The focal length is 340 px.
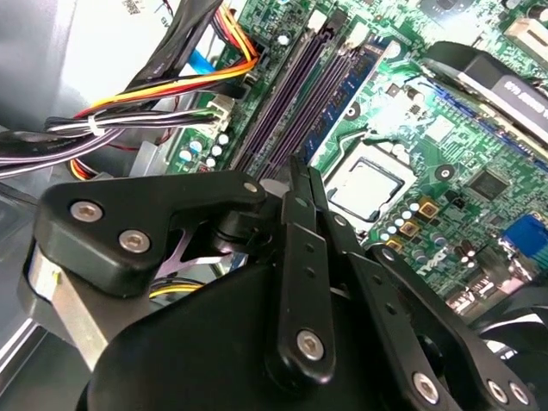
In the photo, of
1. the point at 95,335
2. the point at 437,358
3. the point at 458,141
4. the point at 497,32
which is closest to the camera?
the point at 95,335

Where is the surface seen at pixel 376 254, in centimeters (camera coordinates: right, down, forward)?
(3.6, 1.7, 11.8)

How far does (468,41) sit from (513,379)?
6.52 inches

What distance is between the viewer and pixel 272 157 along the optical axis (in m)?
0.21

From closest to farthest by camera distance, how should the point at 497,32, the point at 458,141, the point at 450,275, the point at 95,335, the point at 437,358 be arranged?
the point at 95,335, the point at 437,358, the point at 497,32, the point at 458,141, the point at 450,275

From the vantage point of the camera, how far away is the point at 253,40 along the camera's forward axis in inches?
6.62

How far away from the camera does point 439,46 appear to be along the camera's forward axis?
0.15 metres

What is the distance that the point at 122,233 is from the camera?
0.07 metres

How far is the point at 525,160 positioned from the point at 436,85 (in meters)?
0.08

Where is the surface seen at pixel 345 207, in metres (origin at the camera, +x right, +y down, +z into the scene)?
(0.048, 0.001, 0.230)

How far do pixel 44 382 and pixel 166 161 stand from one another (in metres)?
0.16

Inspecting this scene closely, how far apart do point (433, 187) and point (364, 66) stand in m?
0.10

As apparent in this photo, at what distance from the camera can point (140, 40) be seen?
20.4 centimetres

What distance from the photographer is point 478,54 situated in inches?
4.84

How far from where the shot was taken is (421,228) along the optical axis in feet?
0.79

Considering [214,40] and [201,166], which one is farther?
[201,166]

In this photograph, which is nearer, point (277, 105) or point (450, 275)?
point (277, 105)

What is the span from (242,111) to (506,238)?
0.20 meters

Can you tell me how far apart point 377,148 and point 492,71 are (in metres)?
0.09

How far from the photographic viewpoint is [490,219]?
235mm

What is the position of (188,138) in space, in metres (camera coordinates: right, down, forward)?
(-0.054, -0.042, 0.213)

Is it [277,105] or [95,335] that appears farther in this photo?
[277,105]

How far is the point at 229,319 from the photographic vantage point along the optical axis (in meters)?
0.07
